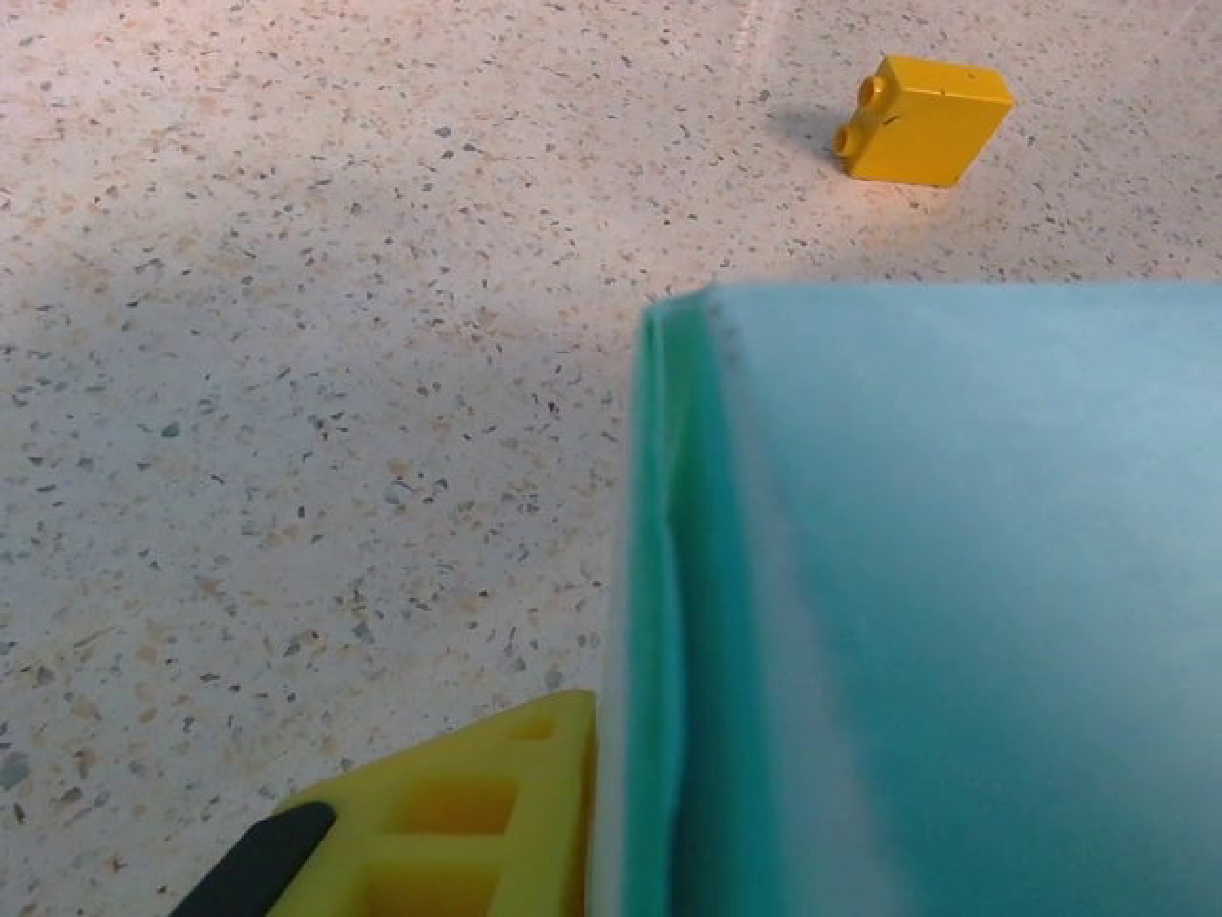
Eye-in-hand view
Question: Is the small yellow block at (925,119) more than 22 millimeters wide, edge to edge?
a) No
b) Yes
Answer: b

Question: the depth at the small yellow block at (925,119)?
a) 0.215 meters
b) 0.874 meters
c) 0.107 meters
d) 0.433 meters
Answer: a

